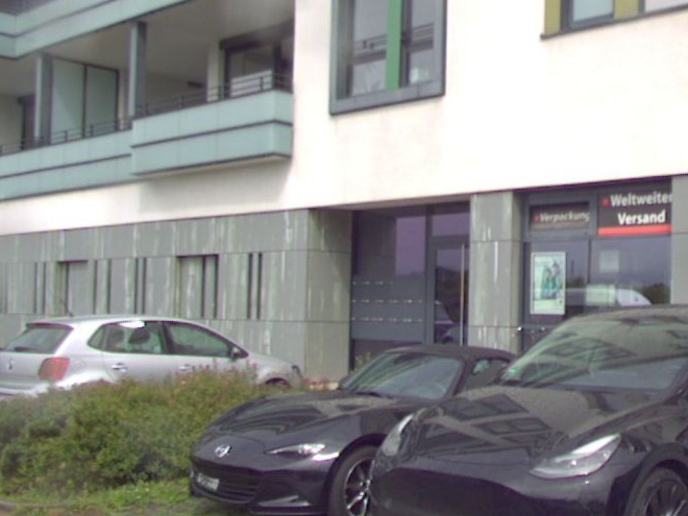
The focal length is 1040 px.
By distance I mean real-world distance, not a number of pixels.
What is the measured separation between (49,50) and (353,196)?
12781 mm

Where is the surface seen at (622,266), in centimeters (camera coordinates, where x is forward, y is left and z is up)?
(1440, -396, -11)

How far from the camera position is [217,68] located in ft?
83.3

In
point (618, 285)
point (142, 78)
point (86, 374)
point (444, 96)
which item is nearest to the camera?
point (86, 374)

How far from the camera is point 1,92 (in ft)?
108

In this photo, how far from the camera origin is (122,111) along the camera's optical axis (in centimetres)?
2884

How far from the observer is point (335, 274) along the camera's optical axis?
19080 mm

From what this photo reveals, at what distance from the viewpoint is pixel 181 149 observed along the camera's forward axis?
2114 cm

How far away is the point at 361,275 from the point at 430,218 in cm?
202

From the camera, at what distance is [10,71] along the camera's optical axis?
2985 centimetres

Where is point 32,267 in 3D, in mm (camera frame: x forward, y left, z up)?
(27117, 7542, -233)

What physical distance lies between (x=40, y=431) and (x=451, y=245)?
9591mm

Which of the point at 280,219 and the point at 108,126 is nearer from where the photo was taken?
the point at 280,219

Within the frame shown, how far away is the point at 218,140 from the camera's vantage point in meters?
20.2

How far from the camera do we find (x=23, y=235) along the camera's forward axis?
90.3ft

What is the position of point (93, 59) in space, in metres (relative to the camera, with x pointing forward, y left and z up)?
(28.11, 6.30, 4.95)

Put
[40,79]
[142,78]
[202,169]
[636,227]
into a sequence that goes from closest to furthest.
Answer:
[636,227] < [202,169] < [142,78] < [40,79]

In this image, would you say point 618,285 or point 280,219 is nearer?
point 618,285

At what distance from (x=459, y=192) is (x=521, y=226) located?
1.50 m

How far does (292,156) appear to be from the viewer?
19.2m

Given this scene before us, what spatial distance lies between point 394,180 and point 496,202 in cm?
226

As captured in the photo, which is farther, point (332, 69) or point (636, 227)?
point (332, 69)

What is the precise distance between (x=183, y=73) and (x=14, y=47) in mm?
4213
